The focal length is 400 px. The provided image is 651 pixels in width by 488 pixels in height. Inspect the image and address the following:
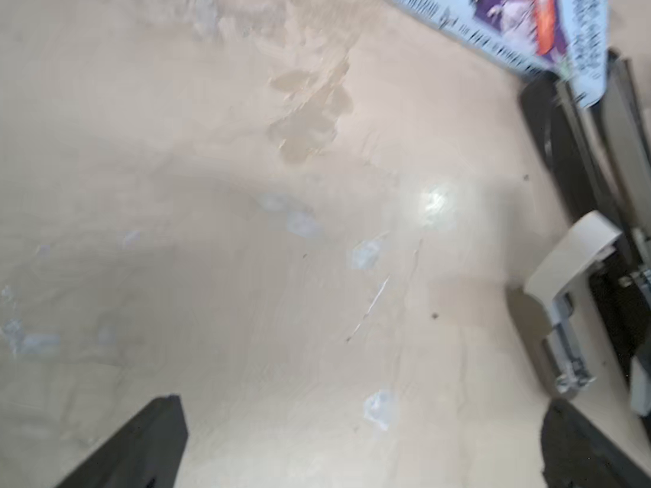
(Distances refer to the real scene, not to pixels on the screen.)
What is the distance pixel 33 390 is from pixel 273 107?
147 millimetres

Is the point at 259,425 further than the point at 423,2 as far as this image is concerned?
No

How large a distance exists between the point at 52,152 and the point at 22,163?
1.1 centimetres

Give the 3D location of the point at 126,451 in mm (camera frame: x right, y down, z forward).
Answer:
(-37, 36, 83)

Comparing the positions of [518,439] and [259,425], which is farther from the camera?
[518,439]

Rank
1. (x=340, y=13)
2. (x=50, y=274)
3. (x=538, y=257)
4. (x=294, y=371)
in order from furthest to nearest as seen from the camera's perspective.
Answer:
(x=538, y=257), (x=340, y=13), (x=294, y=371), (x=50, y=274)

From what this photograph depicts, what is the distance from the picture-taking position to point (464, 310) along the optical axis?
22.8 centimetres

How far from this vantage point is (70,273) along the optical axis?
0.17 meters

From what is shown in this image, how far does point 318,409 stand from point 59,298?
11.3 cm

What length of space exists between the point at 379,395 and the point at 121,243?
13.3 centimetres

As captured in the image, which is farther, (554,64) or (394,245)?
(554,64)

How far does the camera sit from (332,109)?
22.0 cm

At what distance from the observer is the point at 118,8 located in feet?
0.62

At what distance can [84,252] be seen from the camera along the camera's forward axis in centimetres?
16.9

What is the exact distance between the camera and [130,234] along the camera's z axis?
17.6cm

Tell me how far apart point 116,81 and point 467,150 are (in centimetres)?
20.1

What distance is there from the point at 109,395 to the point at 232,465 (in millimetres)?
54

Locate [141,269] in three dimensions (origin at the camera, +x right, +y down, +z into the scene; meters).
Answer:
(-0.076, 0.009, 0.175)

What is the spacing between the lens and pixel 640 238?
28.6 cm

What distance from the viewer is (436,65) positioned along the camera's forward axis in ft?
0.84

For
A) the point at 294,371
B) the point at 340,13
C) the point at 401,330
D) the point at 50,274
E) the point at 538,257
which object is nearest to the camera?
the point at 50,274

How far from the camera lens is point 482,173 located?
0.25 meters

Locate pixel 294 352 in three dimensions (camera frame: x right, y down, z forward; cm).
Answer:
(-1.4, 4.5, 19.1)
